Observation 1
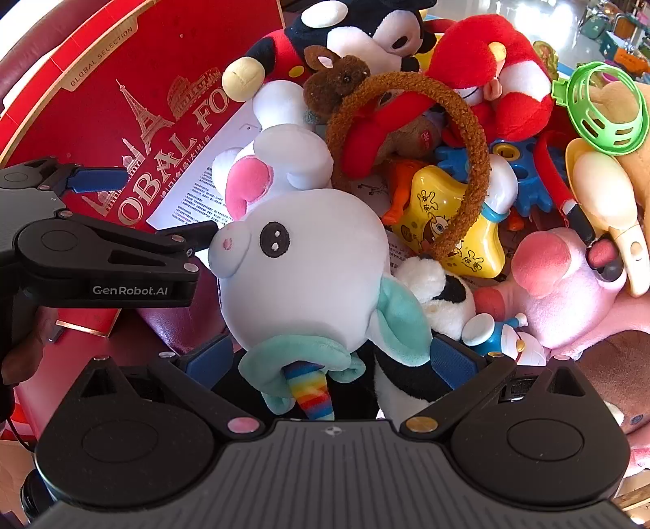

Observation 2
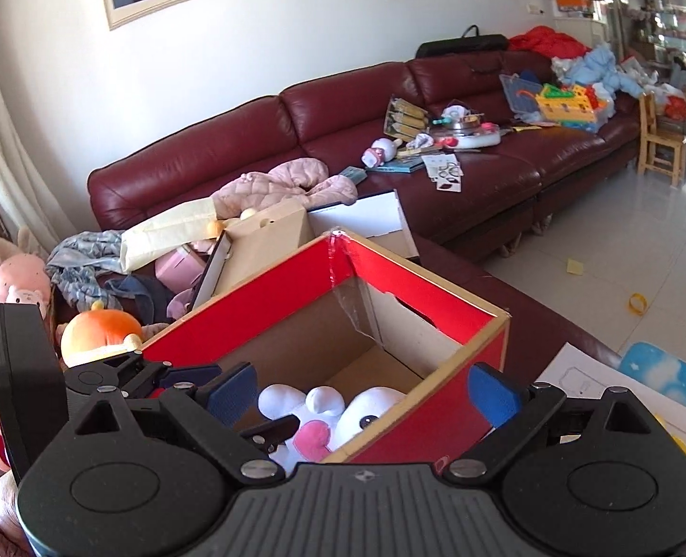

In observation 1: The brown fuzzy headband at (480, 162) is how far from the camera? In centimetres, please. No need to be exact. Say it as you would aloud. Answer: fifteen centimetres
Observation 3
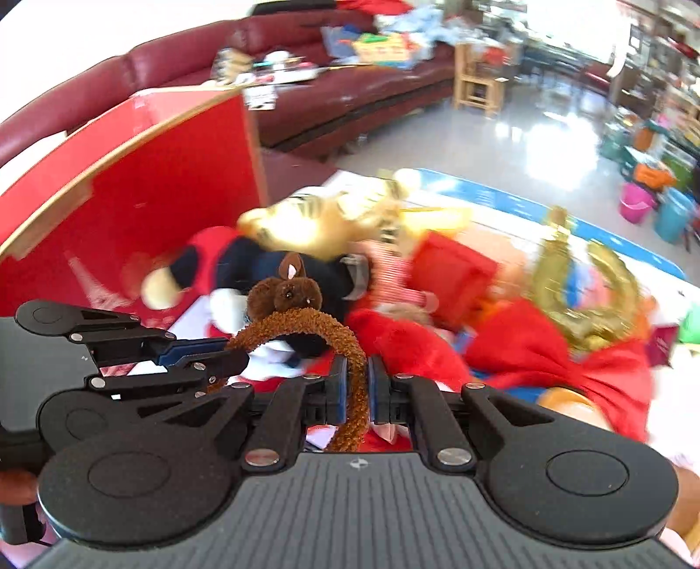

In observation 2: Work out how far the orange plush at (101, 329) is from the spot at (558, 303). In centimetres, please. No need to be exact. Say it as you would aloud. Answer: one hundred thirty-eight centimetres
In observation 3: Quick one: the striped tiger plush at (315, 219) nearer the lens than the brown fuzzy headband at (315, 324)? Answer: no
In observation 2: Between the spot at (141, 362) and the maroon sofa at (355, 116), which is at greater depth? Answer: the maroon sofa at (355, 116)
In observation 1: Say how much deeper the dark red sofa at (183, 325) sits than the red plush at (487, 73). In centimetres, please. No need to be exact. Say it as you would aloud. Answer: twenty centimetres
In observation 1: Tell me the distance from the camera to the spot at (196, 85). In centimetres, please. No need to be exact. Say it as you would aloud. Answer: twenty-six centimetres
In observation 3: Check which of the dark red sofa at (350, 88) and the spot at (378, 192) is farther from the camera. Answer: the dark red sofa at (350, 88)
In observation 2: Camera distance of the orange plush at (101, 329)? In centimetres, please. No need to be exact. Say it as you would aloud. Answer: fifty-six centimetres
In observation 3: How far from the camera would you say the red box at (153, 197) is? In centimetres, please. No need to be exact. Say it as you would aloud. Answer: twenty-six centimetres
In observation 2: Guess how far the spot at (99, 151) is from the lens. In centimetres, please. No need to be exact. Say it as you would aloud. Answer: one hundred twenty-three centimetres
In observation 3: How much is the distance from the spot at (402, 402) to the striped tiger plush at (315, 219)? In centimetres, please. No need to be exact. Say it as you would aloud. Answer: twenty-five centimetres
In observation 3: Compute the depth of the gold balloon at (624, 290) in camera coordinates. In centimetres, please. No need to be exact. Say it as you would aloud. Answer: twenty-two centimetres
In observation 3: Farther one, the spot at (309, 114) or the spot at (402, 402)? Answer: the spot at (309, 114)
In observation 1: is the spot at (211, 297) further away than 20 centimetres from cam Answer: yes
